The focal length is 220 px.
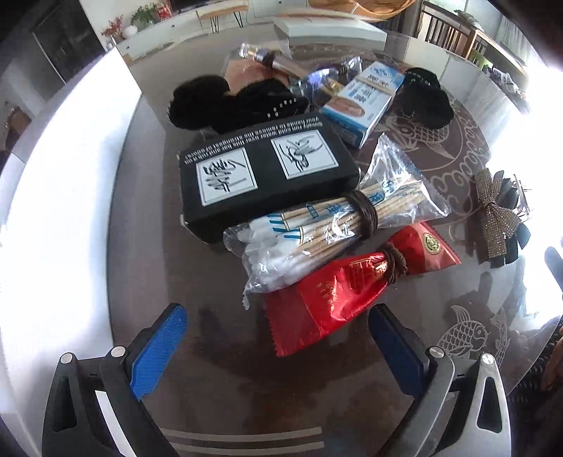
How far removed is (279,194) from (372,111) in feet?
0.406

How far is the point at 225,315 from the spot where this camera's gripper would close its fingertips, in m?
0.035

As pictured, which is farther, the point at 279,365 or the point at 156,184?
the point at 156,184

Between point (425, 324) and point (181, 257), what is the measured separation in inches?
7.32

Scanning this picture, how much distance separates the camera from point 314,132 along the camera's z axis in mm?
129

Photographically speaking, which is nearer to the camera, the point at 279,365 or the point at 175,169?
the point at 279,365

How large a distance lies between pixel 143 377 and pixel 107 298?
129mm

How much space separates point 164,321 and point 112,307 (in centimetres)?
10.5

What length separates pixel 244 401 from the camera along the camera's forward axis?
0.116m

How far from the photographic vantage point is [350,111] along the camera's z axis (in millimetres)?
147

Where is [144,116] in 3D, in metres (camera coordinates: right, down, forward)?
(-0.178, -0.174, 0.215)

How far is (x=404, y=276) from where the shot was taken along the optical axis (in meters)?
0.133

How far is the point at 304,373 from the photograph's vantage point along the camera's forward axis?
120 mm

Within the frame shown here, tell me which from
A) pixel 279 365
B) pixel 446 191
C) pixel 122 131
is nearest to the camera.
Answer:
pixel 279 365

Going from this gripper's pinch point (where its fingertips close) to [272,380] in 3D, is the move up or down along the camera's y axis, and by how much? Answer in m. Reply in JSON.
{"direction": "down", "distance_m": 0.052}

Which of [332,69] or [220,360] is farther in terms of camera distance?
[332,69]

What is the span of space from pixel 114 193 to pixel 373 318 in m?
0.252

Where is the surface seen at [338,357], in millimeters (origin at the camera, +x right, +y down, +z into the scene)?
(40, 72, 121)

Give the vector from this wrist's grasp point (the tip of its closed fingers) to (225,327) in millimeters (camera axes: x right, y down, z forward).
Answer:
(-33, 20, 2)

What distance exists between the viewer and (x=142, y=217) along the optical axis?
0.539 feet

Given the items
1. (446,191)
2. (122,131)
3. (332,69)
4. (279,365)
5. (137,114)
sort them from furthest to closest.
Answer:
(137,114) > (122,131) > (332,69) > (446,191) > (279,365)

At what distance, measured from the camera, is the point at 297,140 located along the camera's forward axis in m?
0.127

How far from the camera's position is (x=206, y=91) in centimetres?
13.9

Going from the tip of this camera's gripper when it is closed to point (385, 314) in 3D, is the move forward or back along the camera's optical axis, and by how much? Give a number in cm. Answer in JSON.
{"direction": "back", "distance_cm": 3.8}

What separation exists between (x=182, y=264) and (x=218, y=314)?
46mm

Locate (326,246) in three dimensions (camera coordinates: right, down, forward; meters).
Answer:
(0.026, 0.001, 0.110)

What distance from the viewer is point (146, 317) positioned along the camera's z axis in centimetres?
13.8
